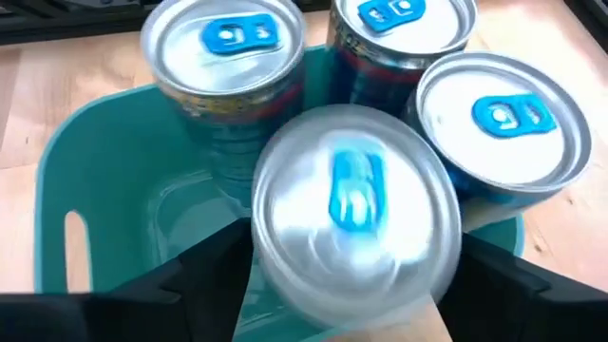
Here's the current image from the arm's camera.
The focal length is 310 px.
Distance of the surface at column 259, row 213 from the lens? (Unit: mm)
76
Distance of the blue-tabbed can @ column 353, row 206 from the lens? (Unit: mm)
74
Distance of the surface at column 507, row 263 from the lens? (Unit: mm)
70
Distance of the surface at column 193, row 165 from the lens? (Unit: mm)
227
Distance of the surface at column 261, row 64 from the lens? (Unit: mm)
101
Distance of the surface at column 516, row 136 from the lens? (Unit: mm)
85
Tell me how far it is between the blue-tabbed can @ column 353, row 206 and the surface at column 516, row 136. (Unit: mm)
52
